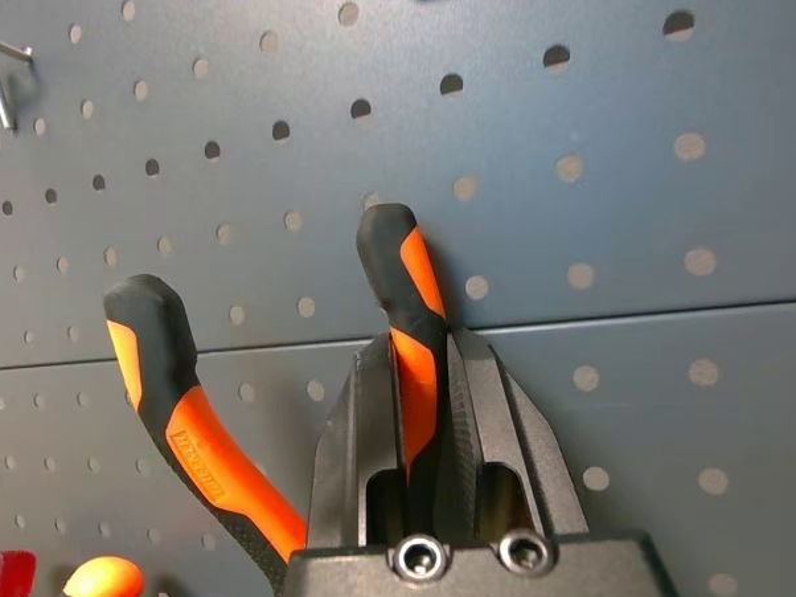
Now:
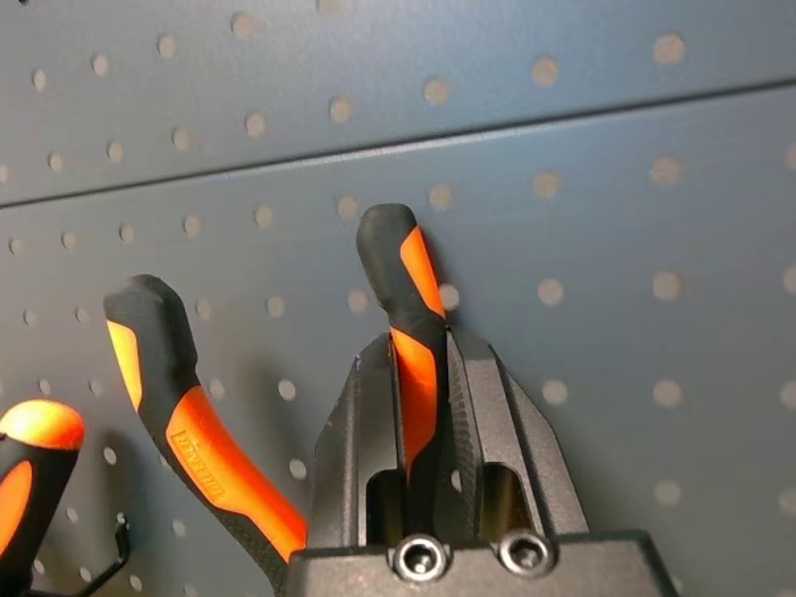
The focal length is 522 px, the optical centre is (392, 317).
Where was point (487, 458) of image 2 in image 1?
on the gripper
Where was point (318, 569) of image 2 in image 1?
on the gripper
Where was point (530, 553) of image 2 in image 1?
on the gripper
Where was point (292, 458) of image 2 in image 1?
out of view
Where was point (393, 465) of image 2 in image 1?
on the gripper
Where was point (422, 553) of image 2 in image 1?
on the gripper
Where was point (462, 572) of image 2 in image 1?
on the gripper
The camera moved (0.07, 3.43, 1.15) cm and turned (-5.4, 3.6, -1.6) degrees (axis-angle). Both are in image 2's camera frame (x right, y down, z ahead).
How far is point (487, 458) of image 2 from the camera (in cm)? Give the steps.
Same point in image 1: it moves with the camera, so can't triangulate
Depth by eye ≈ 8.5 cm
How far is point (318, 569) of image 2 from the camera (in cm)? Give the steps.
Same point in image 1: it moves with the camera, so can't triangulate
Depth by eye ≈ 6.2 cm
